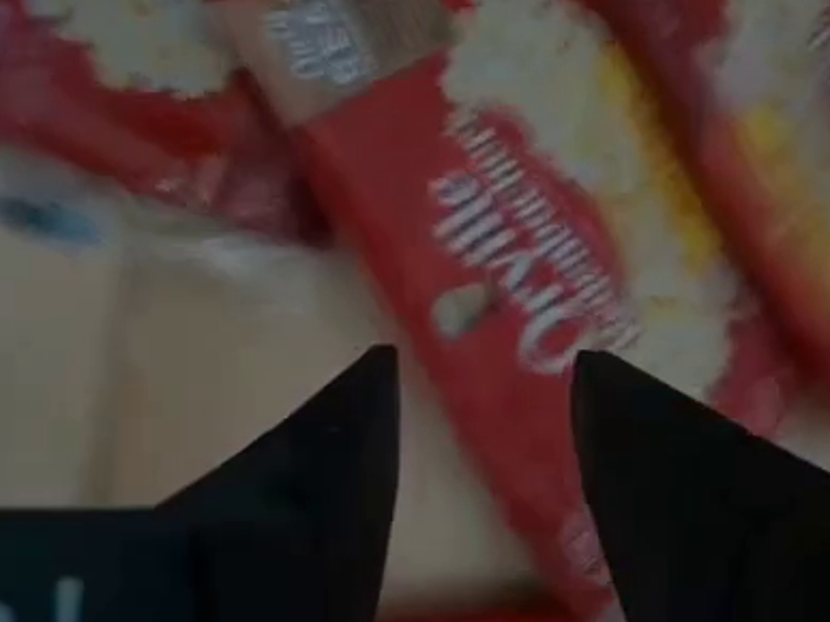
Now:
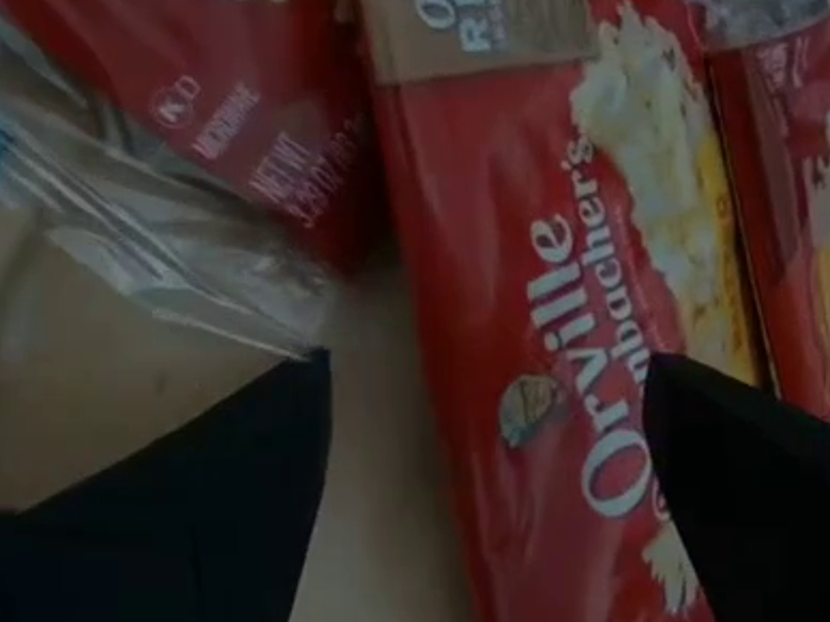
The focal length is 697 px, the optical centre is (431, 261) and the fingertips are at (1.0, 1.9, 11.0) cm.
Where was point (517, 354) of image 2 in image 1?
[444, 275]
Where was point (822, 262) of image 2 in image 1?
[750, 125]
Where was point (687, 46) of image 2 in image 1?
out of view
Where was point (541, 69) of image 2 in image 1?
[408, 70]
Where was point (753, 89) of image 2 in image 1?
[636, 0]
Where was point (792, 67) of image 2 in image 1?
out of view
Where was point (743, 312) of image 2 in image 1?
[687, 180]
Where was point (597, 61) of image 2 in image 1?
[460, 43]
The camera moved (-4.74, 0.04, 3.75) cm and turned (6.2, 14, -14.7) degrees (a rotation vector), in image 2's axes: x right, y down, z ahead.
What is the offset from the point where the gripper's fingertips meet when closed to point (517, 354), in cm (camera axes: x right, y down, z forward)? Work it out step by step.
Same point in image 1: (444, 275)
Lens distortion: small
With the camera's turn undone = (444, 275) rotated by (-6.2, -14, 14.7) degrees = (258, 332)
Parallax in x = 258 − 517 = -259 px
Pixels from centre = 258 − 431 = -173 px
Depth = (focal length × move right − pixels from centre × move ahead) ÷ parallax = (697 × (-4.74) − (-173) × 3.75) ÷ (-259) = (-3303.78 − (-648.75)) ÷ (-259) = -2655.03 ÷ (-259) = 10.3 cm
Right of the camera = (x − centre x) × depth ÷ focal length = (517 − 431) × 10.3 ÷ 697 = 1.3 cm
Down from the camera = (y − centre y) × depth ÷ focal length = (354 − 261) × 10.3 ÷ 697 = 1.4 cm
Offset = (right, down, depth) − fingertips = (1.3, 1.4, 10.3) − (1.0, 1.9, 11.0) = (0.3, -0.5, -0.7) cm
Would the fingertips close on that exact spot? yes
